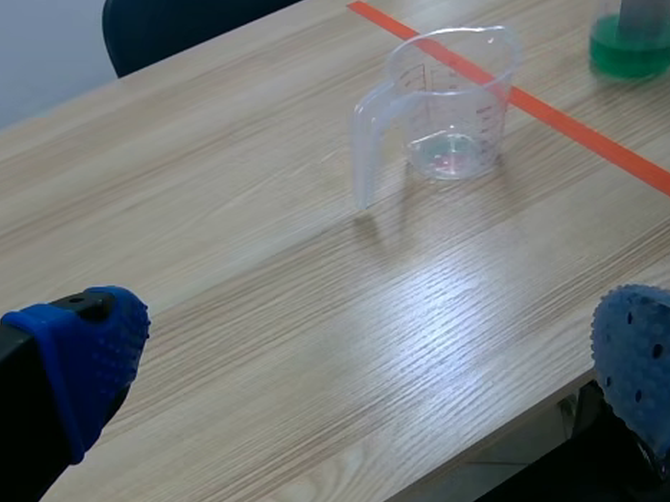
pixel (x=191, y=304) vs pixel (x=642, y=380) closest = pixel (x=642, y=380)
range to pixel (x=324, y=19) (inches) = 27.1
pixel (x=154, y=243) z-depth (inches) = 18.1
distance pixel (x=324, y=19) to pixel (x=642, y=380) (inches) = 26.4
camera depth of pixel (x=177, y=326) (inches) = 15.5
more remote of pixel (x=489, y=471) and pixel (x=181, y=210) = pixel (x=489, y=471)
